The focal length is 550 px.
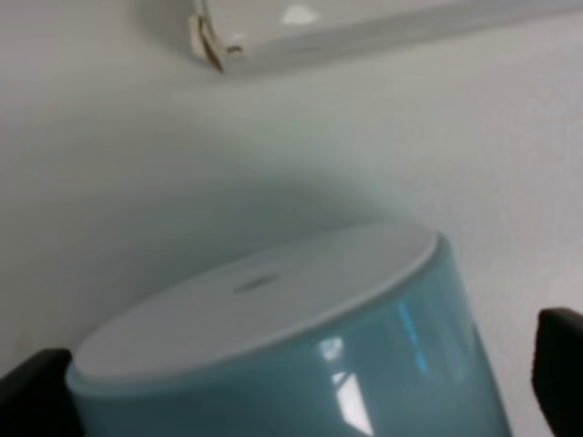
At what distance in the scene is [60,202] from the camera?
0.14 meters

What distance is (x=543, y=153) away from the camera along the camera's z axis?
14.7cm

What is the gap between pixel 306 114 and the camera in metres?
0.14

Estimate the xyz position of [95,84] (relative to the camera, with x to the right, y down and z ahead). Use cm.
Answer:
(-4.9, -3.3, 14.0)

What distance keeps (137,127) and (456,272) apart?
0.09m

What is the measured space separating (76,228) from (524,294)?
119mm

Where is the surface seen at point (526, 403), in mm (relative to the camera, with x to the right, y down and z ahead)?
(64, 51, 152)

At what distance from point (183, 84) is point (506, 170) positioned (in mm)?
87

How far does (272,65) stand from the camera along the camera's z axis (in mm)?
142

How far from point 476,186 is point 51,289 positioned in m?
0.11

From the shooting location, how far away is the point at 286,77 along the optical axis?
0.14m

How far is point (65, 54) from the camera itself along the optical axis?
139 mm

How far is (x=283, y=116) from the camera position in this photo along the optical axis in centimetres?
14.3

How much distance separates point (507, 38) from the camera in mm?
145

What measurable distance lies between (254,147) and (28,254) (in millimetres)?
64

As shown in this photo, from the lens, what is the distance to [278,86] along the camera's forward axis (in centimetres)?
14.3

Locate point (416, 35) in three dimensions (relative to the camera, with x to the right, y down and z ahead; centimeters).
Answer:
(3.2, -4.6, 14.4)
